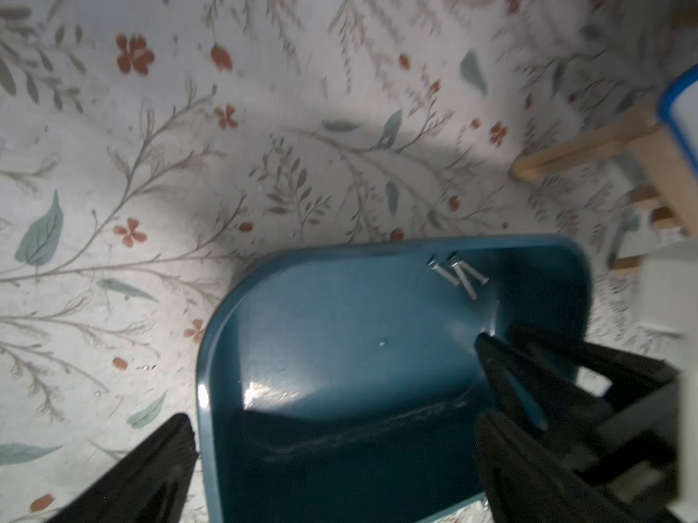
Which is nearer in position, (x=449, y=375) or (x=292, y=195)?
(x=292, y=195)

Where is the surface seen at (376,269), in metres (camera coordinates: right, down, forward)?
(0.019, 0.005, 0.211)

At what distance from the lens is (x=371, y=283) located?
0.211 meters

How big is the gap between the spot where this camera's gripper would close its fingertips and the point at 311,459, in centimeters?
14.5

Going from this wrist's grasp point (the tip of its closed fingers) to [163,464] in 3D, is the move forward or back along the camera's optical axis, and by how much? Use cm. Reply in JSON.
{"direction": "back", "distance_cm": 2.0}

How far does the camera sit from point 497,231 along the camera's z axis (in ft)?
0.830

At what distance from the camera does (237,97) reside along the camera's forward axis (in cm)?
15.5

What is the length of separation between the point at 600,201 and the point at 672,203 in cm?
11.1

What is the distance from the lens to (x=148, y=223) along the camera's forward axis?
149mm

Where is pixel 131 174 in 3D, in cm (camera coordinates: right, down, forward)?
(-11.1, -4.1, 14.2)

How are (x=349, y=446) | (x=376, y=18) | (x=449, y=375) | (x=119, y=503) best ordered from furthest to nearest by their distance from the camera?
(x=449, y=375) → (x=349, y=446) → (x=376, y=18) → (x=119, y=503)

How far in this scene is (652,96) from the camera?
0.298 metres

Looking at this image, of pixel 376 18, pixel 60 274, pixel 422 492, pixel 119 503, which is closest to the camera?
pixel 119 503

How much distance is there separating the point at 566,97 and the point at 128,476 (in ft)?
1.130

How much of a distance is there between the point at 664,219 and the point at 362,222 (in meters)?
0.238

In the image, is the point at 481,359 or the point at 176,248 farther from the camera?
the point at 481,359

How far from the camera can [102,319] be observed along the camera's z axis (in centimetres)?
14.9

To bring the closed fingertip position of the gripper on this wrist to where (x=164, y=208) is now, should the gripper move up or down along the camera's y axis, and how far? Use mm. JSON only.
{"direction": "up", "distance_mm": 77}

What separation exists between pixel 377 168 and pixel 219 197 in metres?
0.101

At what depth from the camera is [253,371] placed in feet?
0.617

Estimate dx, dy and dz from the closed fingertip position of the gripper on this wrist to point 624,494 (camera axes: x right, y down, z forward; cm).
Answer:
(11.0, 3.2, 2.2)

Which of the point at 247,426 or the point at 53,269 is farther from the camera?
the point at 247,426

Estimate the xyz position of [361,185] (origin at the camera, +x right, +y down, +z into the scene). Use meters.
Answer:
(0.008, -0.047, 0.195)

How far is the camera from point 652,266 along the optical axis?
0.372 ft

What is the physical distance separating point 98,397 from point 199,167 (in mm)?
132

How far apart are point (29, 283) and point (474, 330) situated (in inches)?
11.72

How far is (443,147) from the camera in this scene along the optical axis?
0.215 metres
